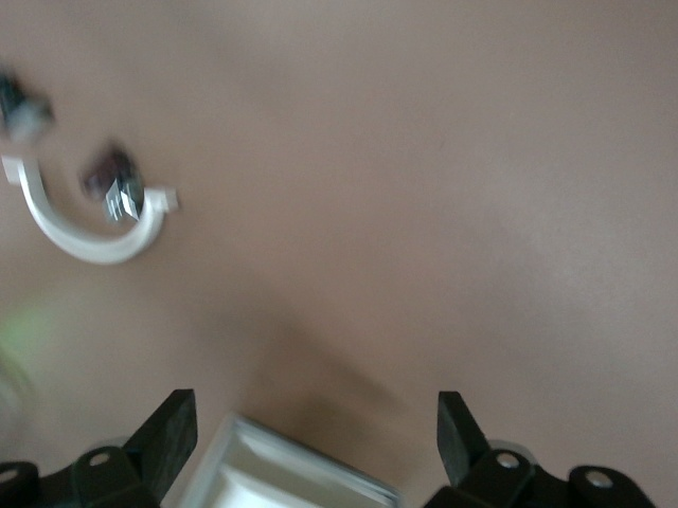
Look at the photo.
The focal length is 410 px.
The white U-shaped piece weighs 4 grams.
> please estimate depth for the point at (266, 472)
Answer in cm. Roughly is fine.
58 centimeters.
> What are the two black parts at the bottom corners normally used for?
Gripping and holding things
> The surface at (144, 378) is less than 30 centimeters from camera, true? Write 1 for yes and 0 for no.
0
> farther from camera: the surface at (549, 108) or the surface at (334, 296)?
The surface at (334, 296).
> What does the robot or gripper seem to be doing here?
It seems to be moving over the surface with its jaws open, perhaps to pick something up, though the exact task isn't clear.
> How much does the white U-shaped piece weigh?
The white U-shaped piece weighs 4 grams.
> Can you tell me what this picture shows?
A blurry view of a plain beige surface with a white U-shaped piece and some shiny dark objects at the left, a pale rectangular open item at the bottom, and two black gripper jaws at the lower edge.
